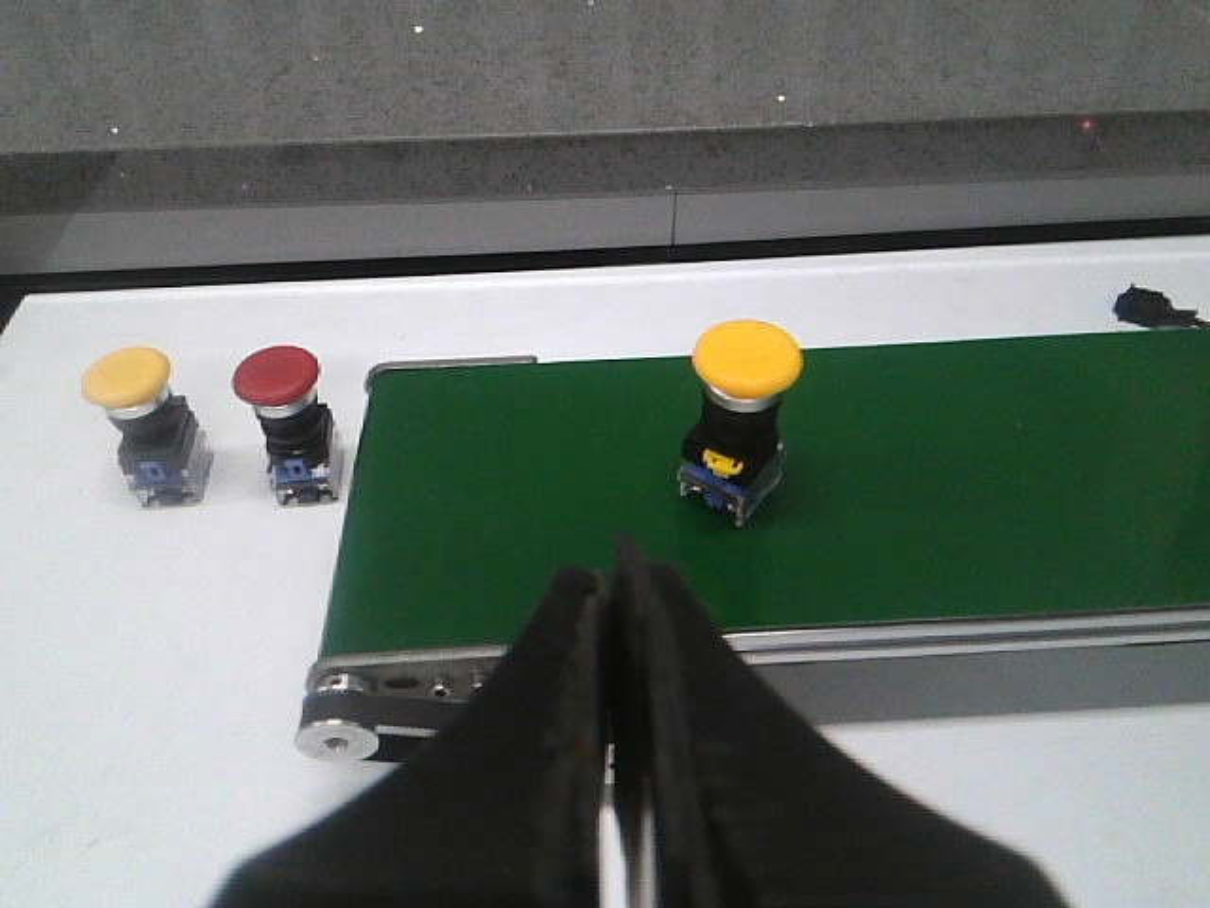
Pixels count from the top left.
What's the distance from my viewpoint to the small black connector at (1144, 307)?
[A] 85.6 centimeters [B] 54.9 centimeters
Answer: [B] 54.9 centimeters
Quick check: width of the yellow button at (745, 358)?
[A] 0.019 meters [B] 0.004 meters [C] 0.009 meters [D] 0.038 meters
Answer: [D] 0.038 meters
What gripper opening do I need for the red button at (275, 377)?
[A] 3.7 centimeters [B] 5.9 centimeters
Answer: [A] 3.7 centimeters
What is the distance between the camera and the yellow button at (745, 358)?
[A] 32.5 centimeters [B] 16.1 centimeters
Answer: [A] 32.5 centimeters
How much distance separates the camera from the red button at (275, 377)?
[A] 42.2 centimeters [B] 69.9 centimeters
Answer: [A] 42.2 centimeters
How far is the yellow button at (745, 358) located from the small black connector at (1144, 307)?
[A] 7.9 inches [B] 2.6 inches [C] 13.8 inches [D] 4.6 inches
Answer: [C] 13.8 inches
